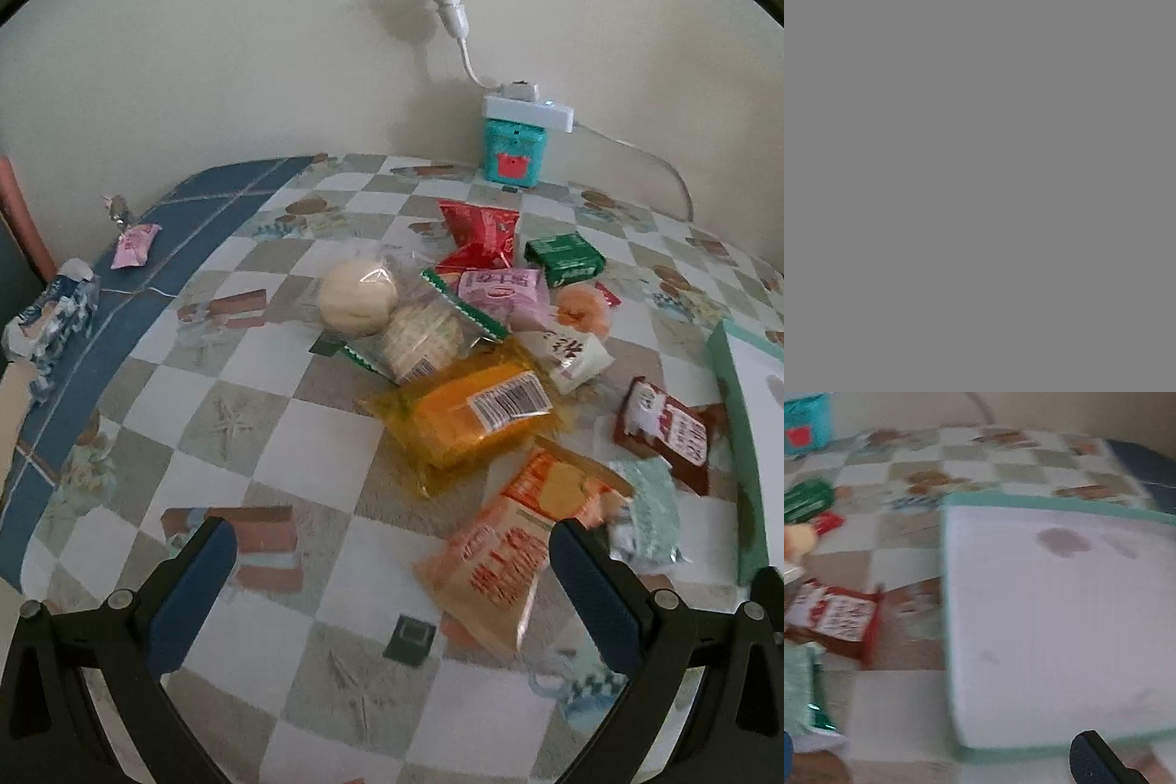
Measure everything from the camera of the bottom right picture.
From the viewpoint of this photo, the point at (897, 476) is 39.2 cm away.
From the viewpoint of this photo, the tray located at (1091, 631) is 24.8 cm away.
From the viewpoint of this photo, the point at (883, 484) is 37.6 cm away.
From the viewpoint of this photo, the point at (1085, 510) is 33.5 cm away.
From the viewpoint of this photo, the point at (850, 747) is 17.0 cm away.
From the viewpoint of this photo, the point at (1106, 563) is 30.6 cm away.
